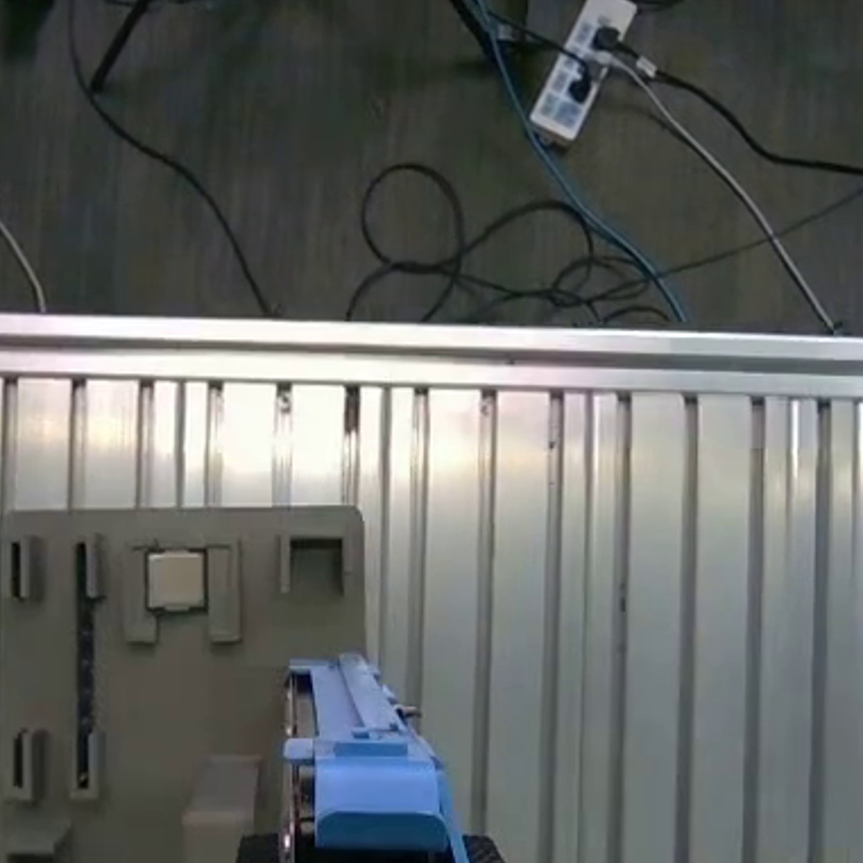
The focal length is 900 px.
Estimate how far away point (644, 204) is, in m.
1.383
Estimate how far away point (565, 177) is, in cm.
138.1
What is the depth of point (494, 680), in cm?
52.5
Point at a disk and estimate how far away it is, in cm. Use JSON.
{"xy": [365, 805], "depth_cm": 12.4}
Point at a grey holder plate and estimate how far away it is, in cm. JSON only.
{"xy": [48, 660], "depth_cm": 51.4}
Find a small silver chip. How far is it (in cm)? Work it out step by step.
Location: (175, 576)
Edge pixels: (175, 551), (175, 612)
Apparent span = 612 − 551 = 61 px
True span ≈ 3.4 cm
Distance from the camera = focal length × true span ÷ apparent span = 900 × 3.4 ÷ 61 = 50.2 cm
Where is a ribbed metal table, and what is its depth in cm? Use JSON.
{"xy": [716, 660], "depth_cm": 52.7}
